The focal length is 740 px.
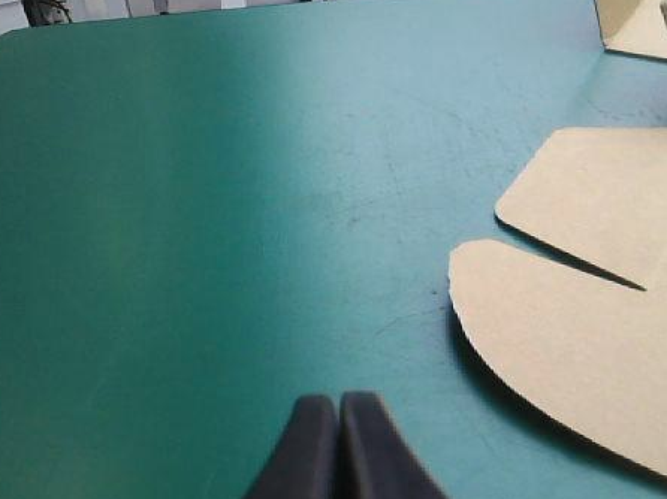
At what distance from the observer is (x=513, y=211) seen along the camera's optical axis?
17.58 inches

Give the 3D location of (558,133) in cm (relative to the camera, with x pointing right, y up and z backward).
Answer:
(15.4, 8.0, -50.9)

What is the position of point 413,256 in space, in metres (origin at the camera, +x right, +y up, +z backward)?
(0.046, -0.004, -0.421)

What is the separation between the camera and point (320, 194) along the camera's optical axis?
1.560 feet

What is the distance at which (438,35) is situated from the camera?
2.136ft

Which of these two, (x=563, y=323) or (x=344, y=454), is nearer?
(x=344, y=454)

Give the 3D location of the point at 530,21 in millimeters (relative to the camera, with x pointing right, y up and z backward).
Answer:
(173, 201, -655)

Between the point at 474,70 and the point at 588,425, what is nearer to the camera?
the point at 588,425

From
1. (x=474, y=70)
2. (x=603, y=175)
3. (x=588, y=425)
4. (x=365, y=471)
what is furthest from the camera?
(x=474, y=70)

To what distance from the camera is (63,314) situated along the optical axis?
0.41 meters

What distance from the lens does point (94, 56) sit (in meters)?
0.67

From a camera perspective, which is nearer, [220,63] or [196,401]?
[196,401]

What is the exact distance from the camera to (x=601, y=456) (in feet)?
1.02

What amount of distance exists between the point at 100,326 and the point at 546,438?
0.23 meters

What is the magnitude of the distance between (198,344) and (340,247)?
10.4cm

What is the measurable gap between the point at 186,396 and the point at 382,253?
0.458 feet

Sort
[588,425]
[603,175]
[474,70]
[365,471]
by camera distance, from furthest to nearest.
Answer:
[474,70]
[603,175]
[588,425]
[365,471]

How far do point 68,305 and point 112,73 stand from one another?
0.30 metres

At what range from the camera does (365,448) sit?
0.10 meters

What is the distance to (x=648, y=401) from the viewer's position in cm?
33.0

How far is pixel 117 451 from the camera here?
332mm

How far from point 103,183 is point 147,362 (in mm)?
180

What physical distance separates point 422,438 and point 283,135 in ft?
0.93
